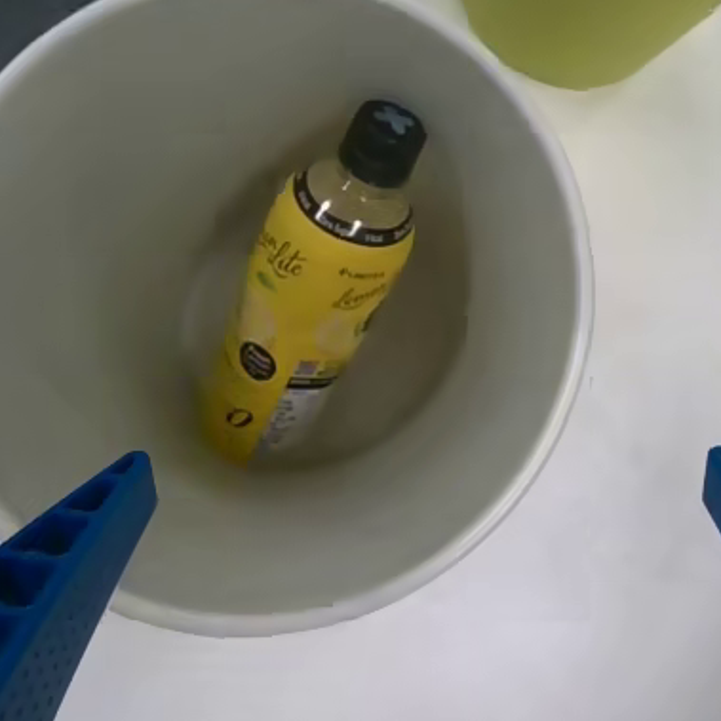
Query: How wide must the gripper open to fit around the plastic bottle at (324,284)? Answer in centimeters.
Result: To grasp the plastic bottle at (324,284), the gripper must open about 6.2 centimeters.
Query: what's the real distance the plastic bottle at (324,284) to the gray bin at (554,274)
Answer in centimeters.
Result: The plastic bottle at (324,284) and the gray bin at (554,274) are 10.6 centimeters apart.
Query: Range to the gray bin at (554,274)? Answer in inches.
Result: The distance from the camera to the gray bin at (554,274) is 10.2 inches.
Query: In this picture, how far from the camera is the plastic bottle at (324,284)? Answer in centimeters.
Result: In this image, the depth of the plastic bottle at (324,284) is roughly 31.8 centimeters.
